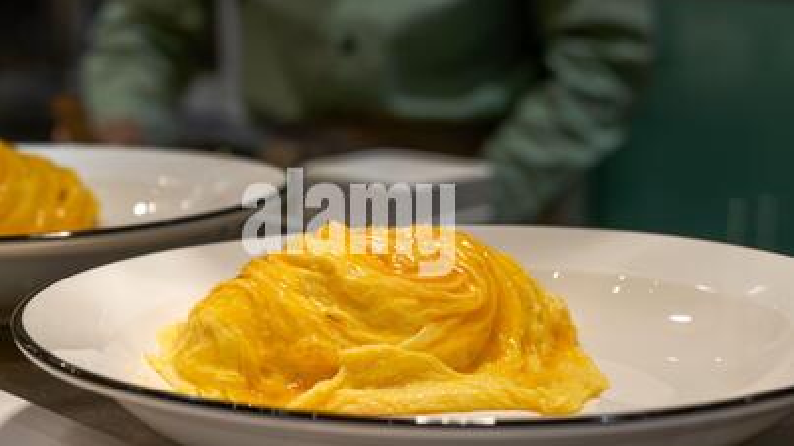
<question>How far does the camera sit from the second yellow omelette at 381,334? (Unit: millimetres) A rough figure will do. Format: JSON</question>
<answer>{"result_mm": 685}</answer>
